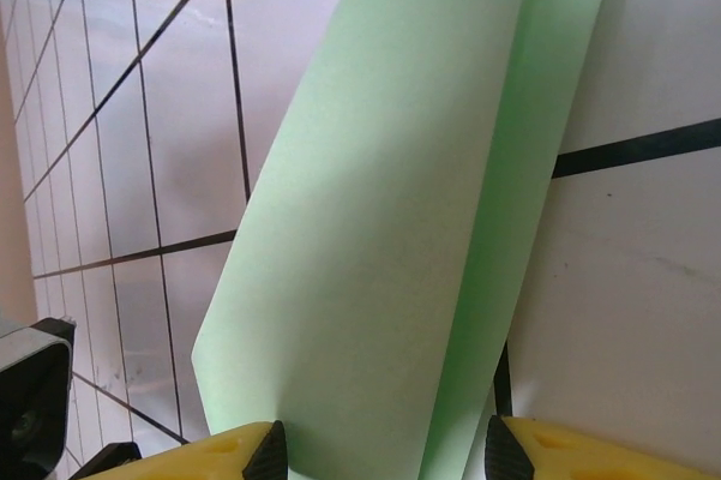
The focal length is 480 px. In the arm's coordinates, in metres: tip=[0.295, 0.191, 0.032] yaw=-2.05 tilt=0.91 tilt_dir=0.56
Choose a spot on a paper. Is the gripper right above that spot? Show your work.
Paper: at (324, 336)
Going straight down, the gripper lands at: (429, 428)
Offset right in the image ~ -0.019 m
Offset up in the image ~ 0.019 m
Image right, in the arm's axes = (cos(yaw), sin(yaw)) = (cos(-2.05), sin(-2.05)) = (-0.461, -0.887)
Image up, in the arm's axes = (-sin(yaw), cos(yaw)) = (0.887, -0.461)
Move = offset right * image right + offset up * image up = -0.019 * (-0.461, -0.887) + 0.019 * (0.887, -0.461) = (0.026, 0.008) m
Target = tip + move = (0.295, 0.191) + (0.026, 0.008) = (0.321, 0.199) m
Distance to move = sqrt(0.026**2 + 0.008**2) = 0.027 m
Lined up (within 0.02 m)? 0.027 >= 0.02, so no
